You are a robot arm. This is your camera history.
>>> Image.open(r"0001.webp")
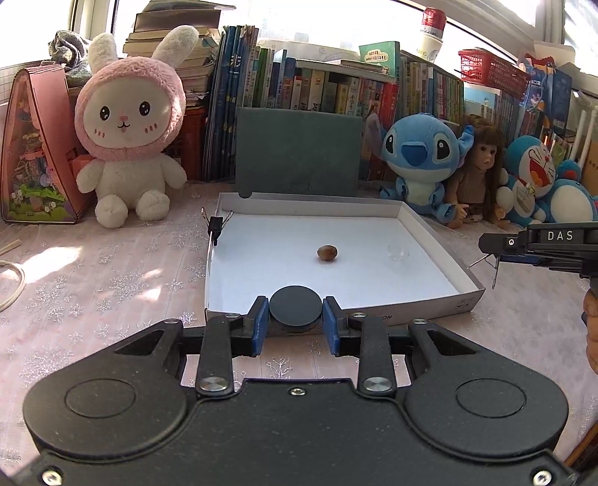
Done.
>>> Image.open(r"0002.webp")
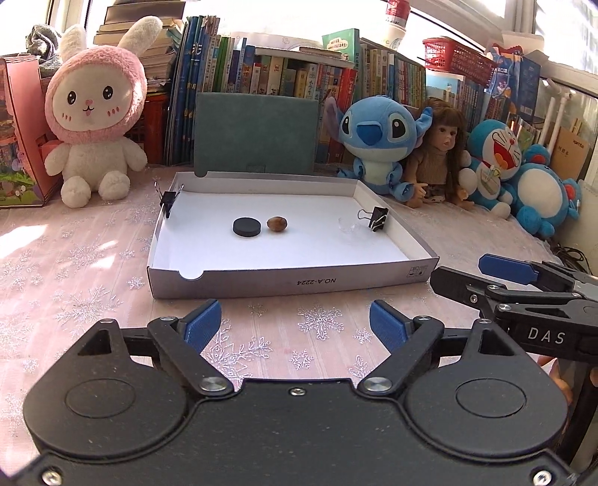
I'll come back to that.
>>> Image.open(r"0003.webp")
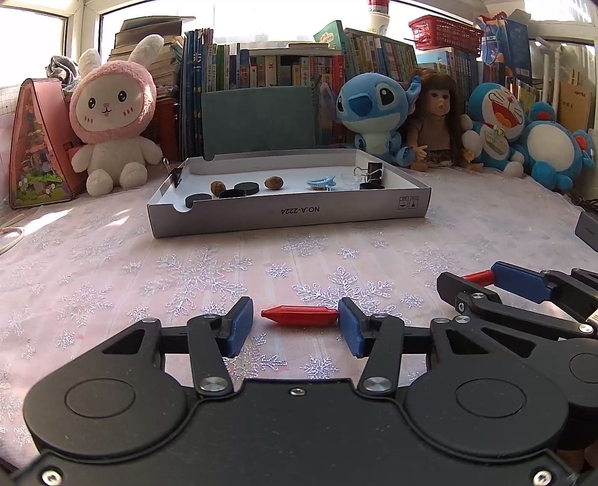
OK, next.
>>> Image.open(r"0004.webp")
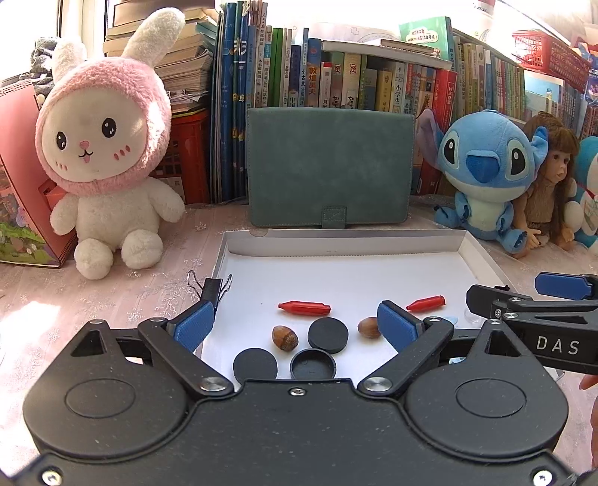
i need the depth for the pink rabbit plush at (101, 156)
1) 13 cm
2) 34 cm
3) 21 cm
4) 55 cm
3
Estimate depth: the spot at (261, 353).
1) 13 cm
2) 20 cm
2
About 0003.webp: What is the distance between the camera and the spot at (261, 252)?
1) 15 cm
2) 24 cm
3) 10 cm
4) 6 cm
2
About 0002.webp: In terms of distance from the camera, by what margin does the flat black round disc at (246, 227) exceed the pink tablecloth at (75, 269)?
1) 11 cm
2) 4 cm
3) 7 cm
1
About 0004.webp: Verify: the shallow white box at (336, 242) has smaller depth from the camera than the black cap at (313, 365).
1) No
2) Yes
1
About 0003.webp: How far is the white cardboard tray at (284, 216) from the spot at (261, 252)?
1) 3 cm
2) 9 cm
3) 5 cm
3
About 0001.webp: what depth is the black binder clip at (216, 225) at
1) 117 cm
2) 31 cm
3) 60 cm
2
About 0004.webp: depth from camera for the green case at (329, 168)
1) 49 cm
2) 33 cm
2
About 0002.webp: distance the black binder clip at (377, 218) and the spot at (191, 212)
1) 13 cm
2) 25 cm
2
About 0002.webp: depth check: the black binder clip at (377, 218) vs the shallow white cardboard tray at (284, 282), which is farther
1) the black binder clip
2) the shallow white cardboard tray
1
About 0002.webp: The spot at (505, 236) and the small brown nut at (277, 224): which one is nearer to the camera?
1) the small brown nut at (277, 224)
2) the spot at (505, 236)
1
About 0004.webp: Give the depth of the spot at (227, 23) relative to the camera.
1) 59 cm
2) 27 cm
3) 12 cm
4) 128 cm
2
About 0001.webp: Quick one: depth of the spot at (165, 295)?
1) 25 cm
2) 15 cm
1
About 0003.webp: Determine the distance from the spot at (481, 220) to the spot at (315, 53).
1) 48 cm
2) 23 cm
1
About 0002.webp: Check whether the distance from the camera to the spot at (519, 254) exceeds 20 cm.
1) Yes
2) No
1
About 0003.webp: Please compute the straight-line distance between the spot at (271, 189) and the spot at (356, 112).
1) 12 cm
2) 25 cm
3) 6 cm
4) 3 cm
2
